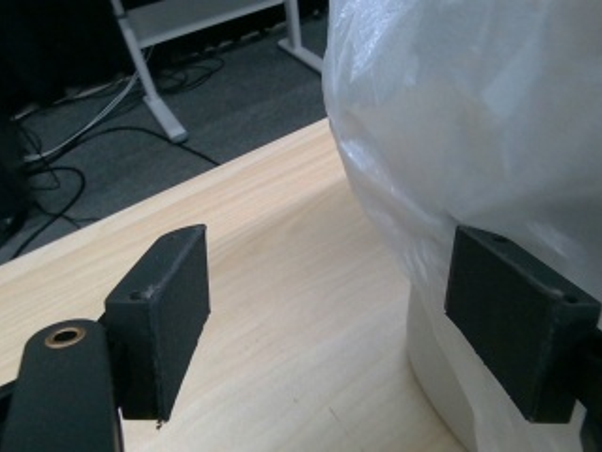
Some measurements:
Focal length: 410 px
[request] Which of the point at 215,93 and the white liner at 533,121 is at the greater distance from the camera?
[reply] It would be the point at 215,93.
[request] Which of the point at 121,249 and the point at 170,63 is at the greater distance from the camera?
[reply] It would be the point at 170,63.
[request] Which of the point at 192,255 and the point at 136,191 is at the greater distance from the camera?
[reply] It would be the point at 136,191.
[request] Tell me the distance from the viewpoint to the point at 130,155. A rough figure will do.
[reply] It's roughly 1.6 m from the lens.
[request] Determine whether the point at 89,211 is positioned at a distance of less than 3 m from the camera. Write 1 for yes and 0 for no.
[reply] 1
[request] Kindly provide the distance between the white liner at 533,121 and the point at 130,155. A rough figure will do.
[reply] About 1.7 m.
